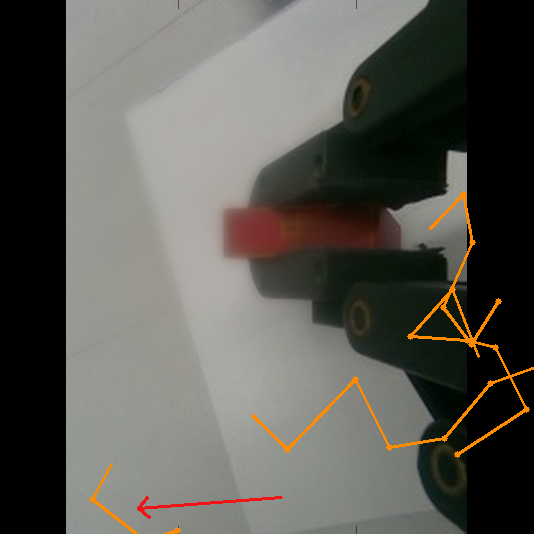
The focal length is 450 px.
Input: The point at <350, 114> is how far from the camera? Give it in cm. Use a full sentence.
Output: The z-distance from the camera to the point at <350, 114> is 7.3 cm.
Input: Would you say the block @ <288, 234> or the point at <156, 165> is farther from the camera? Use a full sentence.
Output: Between the block @ <288, 234> and the point at <156, 165>, the more distant from the lens is the point at <156, 165>.
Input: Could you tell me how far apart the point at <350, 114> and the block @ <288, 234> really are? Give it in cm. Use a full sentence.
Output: A straight line from the point at <350, 114> to the block @ <288, 234> would be 3.0 cm long.
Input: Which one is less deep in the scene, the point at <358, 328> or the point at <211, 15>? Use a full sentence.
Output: For the point at <358, 328> versus the point at <211, 15>, closer to the camera is the point at <358, 328>.
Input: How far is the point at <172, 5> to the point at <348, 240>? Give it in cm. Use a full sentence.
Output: The straight-line distance between the point at <172, 5> and the point at <348, 240> is 11.9 cm.
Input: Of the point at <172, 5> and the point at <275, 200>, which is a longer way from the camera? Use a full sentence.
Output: Checking the point at <172, 5> against the point at <275, 200>, the farther from the camera turns out to be the point at <172, 5>.
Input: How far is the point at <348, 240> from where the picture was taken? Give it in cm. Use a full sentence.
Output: Along the camera's viewing axis, the point at <348, 240> is 9.0 cm out.
